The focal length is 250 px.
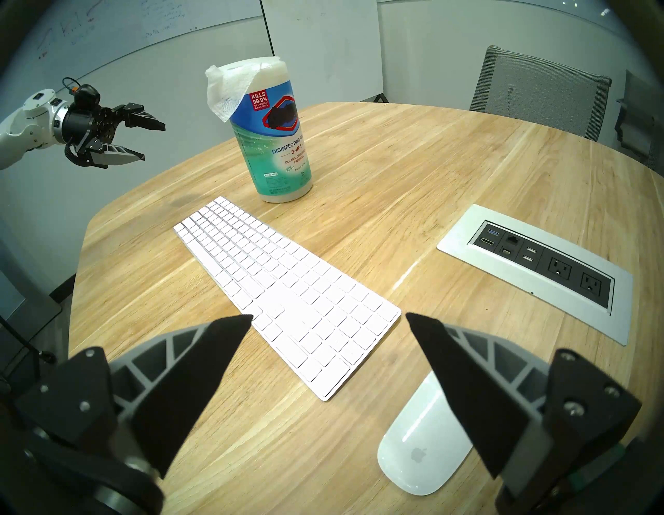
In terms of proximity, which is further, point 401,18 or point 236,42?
point 401,18

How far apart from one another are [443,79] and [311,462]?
2.819 meters

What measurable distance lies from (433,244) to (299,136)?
271 mm

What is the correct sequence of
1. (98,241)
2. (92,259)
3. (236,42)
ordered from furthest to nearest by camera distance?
(236,42), (98,241), (92,259)

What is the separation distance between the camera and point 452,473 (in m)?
0.145

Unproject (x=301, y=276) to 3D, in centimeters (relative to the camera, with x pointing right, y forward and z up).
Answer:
(-3.3, 30.8, -3.1)

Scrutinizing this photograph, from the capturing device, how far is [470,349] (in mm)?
73

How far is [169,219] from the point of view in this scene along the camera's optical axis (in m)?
0.487

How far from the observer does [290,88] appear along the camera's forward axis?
361mm

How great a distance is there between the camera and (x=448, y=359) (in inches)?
3.14

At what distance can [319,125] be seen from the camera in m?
0.750

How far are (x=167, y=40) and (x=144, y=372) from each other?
2.146m

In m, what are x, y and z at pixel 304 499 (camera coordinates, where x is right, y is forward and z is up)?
(-0.018, 0.157, -0.186)

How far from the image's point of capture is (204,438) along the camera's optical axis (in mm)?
197

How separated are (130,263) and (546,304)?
60.3cm

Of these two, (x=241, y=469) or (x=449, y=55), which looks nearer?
(x=241, y=469)

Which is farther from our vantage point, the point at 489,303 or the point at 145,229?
the point at 145,229

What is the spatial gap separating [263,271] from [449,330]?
27.3 cm

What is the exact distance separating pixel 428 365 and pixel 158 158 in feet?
6.841

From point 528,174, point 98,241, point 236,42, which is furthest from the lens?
point 236,42

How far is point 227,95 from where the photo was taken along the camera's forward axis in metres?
0.317

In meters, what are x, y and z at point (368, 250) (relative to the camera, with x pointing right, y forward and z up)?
(0.054, 0.335, 0.002)

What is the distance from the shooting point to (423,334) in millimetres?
94
